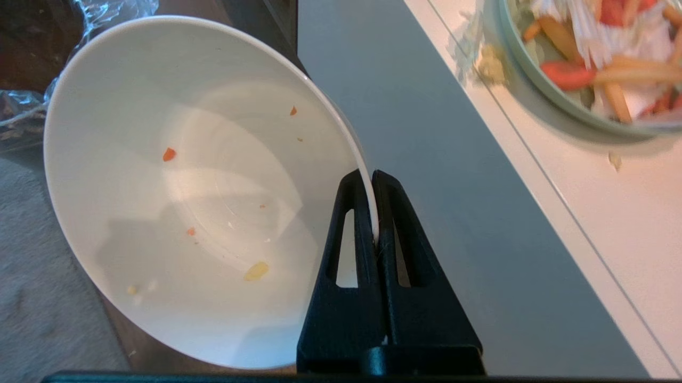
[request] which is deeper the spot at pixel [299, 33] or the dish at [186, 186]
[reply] the spot at pixel [299, 33]
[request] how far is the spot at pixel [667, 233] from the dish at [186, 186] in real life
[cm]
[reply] 34.1 centimeters
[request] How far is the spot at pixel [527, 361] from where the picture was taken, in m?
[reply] 0.352 meters
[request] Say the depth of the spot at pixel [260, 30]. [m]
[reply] 0.736 meters
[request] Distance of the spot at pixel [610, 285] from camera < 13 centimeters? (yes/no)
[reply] no
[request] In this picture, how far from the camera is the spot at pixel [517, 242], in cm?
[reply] 28.0 centimeters
